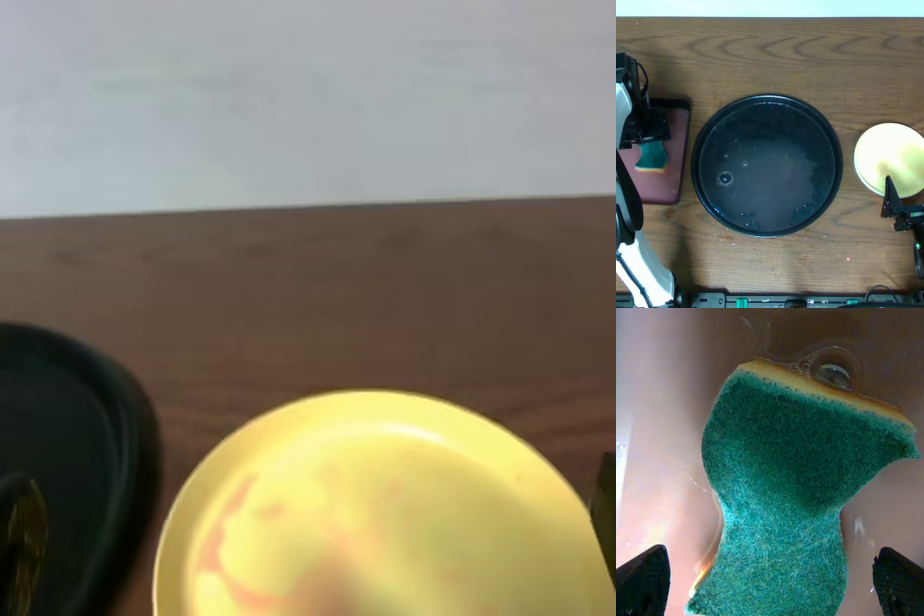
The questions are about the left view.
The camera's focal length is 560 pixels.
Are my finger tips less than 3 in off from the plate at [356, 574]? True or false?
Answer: False.
